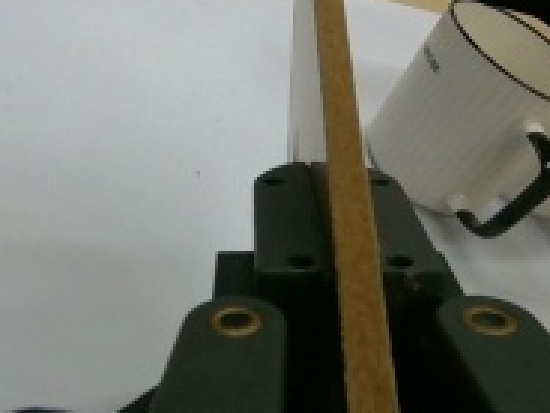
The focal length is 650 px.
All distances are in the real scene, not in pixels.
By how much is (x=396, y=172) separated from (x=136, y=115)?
0.147 metres

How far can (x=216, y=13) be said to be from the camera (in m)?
0.423

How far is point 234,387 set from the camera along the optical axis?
0.062 metres

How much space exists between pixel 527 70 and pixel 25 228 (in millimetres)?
290

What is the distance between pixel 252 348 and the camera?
68 millimetres

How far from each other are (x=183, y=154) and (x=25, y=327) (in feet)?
0.402

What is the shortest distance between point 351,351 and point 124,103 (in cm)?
28.2

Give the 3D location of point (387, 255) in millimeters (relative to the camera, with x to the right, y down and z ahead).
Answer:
(14, 6, 83)

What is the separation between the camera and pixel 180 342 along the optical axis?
69 millimetres

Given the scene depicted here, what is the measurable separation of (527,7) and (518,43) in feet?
4.433

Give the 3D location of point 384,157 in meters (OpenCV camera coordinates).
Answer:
(0.062, -0.029, 0.372)

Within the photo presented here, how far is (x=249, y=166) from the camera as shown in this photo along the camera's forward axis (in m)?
0.337

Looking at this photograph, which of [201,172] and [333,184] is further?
[201,172]

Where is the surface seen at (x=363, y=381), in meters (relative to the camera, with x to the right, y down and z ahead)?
(0.009, 0.017, 0.066)

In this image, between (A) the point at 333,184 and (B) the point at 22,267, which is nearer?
(A) the point at 333,184

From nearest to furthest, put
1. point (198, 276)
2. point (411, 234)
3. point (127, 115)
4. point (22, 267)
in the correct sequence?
point (411, 234), point (22, 267), point (198, 276), point (127, 115)

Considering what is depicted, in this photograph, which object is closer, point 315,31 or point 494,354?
point 494,354

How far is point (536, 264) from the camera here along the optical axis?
0.390 m

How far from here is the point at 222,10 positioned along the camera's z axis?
429mm

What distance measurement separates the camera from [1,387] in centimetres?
21.2

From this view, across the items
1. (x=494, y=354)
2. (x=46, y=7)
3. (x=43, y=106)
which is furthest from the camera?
(x=46, y=7)

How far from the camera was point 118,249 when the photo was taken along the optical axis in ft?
0.874

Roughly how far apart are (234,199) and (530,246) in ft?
0.650
